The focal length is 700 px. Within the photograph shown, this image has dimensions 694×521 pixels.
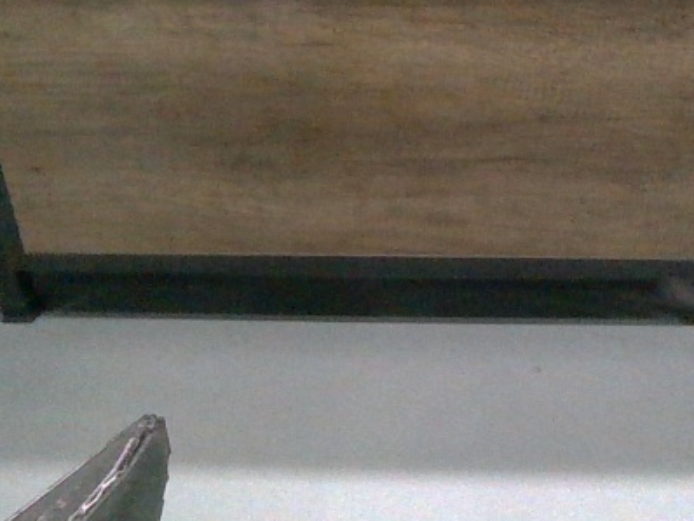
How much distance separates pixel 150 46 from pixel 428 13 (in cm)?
33.2

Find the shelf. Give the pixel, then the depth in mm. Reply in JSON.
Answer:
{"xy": [356, 94], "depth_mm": 861}

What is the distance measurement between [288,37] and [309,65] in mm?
40

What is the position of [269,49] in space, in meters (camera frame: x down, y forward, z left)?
(-0.251, 0.842, 0.091)

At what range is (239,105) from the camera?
2.886ft

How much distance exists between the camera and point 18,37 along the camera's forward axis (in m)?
0.863

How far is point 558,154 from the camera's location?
87.6cm

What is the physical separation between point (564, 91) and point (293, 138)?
340 mm

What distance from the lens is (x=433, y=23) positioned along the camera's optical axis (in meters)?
0.811

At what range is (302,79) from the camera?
0.856m

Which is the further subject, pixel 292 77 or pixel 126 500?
pixel 292 77

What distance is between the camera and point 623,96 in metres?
0.833

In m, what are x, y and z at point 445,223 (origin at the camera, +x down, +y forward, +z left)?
(-0.049, 0.940, -0.134)

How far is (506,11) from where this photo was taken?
798mm

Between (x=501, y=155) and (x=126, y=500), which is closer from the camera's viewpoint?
(x=126, y=500)

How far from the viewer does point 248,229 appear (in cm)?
97.1

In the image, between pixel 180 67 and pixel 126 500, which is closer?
pixel 126 500

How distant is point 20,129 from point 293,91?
1.192 ft
